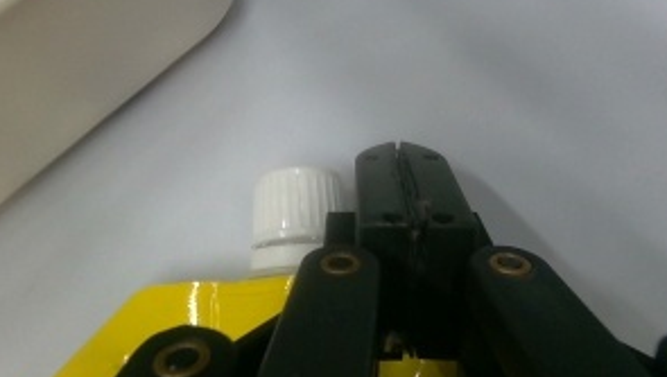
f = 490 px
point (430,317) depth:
3 inches
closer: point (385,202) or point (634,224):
point (385,202)
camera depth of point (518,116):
4 inches
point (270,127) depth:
5 inches
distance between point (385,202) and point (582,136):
2 inches
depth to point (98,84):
5 inches
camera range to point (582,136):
4 inches
